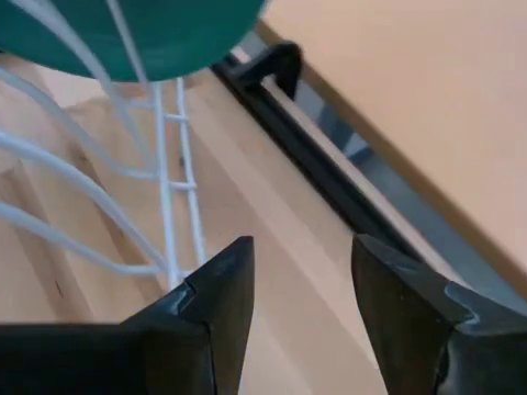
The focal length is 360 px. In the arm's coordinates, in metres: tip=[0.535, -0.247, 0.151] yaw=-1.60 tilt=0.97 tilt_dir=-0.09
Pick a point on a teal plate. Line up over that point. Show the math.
Teal plate: at (187, 31)
Going straight down, the gripper lands at: (260, 353)
Offset right in the image ≈ -0.058 m
Offset up in the image ≈ 0.158 m
Image right, in the arm's axes = (cos(yaw), sin(yaw)) = (cos(-1.60), sin(-1.60)) = (-0.029, -1.000)
Image up, in the arm's axes = (-sin(yaw), cos(yaw)) = (1.000, -0.029)
Move = offset right * image right + offset up * image up = -0.058 * (-0.029, -1.000) + 0.158 * (1.000, -0.029) = (0.160, 0.053) m
New position = tip + move = (0.535, -0.247) + (0.160, 0.053) = (0.695, -0.194) m
Length of the move = sqrt(0.160^2 + 0.053^2) = 0.169 m
Lined up to begin with (within 0.02 m)? 0.169 >= 0.02, so no
